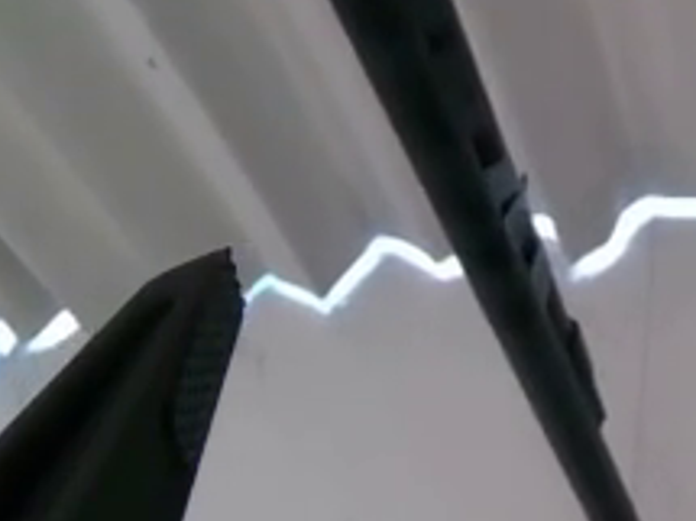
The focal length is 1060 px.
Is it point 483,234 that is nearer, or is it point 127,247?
point 483,234

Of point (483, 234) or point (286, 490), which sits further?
point (286, 490)

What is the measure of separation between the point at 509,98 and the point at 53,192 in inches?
24.00

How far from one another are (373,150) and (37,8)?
0.391 metres

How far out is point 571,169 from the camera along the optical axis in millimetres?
1224

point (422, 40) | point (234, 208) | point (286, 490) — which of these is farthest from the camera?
point (234, 208)

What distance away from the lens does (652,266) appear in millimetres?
1205

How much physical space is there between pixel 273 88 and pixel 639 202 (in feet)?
1.496

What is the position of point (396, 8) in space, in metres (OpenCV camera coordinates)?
(0.018, -0.087, 0.372)

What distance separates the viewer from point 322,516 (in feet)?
3.720

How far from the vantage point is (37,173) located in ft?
4.635

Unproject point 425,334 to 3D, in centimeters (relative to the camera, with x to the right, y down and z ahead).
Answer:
(9.6, 8.9, 127.2)

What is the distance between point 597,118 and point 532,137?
0.274 feet

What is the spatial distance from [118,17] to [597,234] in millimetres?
594

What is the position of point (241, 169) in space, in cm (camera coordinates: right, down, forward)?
(-12.0, -10.8, 132.3)

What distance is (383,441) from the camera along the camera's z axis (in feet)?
3.861

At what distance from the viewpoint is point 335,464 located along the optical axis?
1.182 m

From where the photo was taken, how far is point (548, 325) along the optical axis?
45.4 cm

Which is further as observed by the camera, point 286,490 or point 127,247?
point 127,247

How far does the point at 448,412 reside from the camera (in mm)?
1166

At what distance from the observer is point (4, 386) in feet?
5.057

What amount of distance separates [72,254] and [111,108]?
262mm

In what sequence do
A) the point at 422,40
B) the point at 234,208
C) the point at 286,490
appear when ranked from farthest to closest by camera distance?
the point at 234,208
the point at 286,490
the point at 422,40
